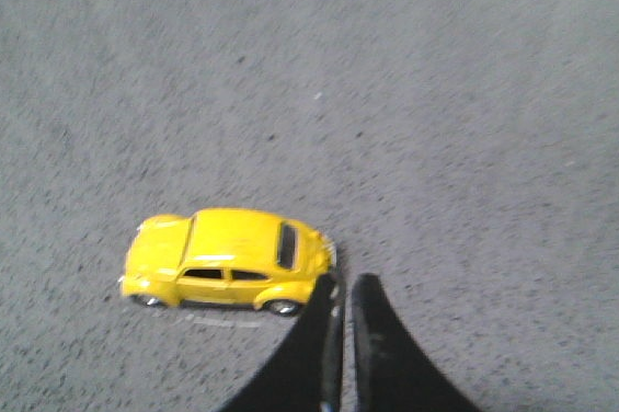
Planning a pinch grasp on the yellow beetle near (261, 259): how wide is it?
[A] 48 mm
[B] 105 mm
A

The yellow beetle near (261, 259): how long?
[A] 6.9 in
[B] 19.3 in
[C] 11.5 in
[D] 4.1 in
D

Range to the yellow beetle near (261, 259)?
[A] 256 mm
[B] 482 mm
A

